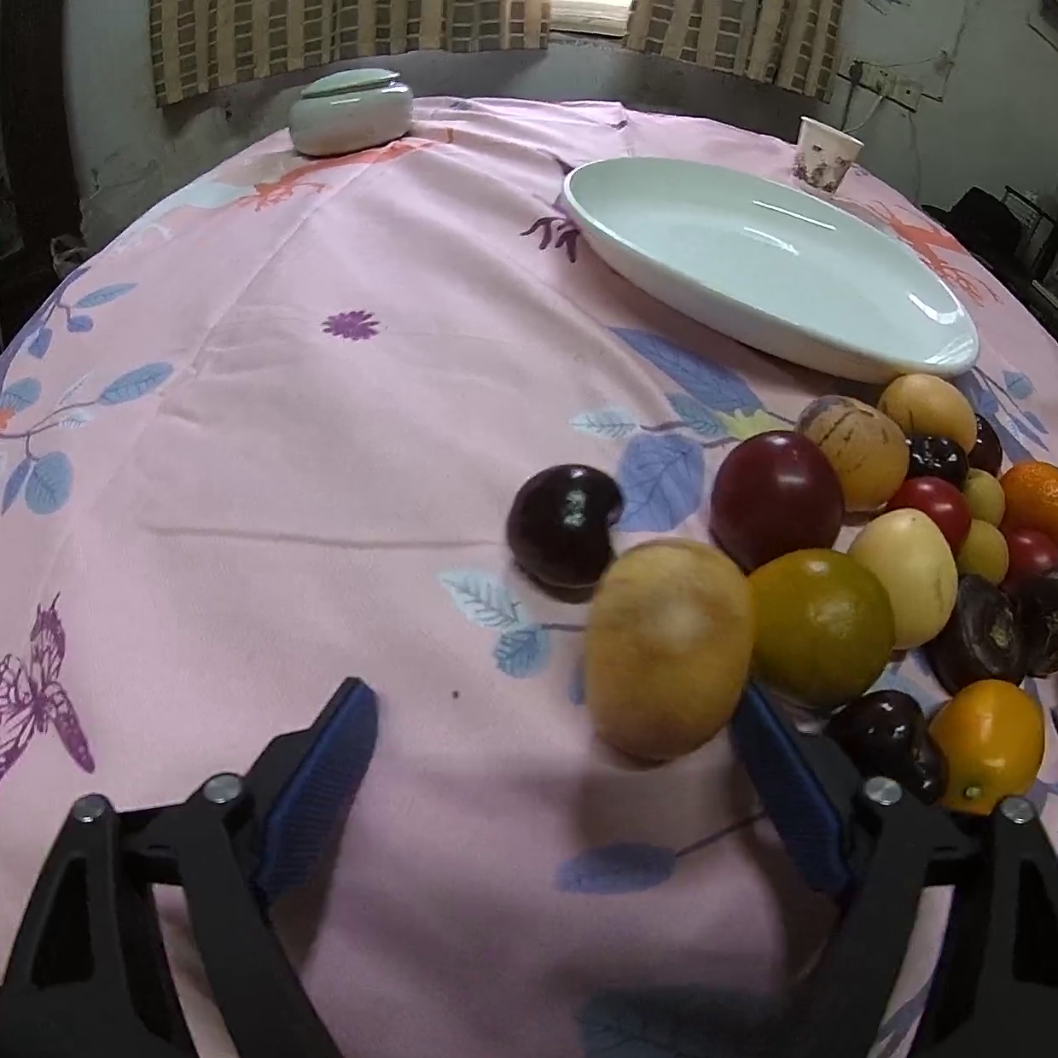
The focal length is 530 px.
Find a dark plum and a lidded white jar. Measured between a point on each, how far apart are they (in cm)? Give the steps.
Dark plum: pixel (563, 526), depth ≈ 12.7 cm
Lidded white jar: pixel (352, 112), depth ≈ 36.2 cm
Gap across the image ≈ 46.8 cm
Depth gap = 36.2 − 12.7 = 23.5 cm
Total distance = √(gap across the image² + depth gap²) = √(46.8² + 23.5²) = 52.4 cm
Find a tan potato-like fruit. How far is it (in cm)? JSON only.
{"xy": [668, 649], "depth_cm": 8.9}
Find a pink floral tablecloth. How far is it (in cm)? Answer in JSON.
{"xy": [297, 479], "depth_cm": 15.3}
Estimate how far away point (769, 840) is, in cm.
9.7
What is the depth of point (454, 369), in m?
0.187
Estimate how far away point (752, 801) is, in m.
0.106
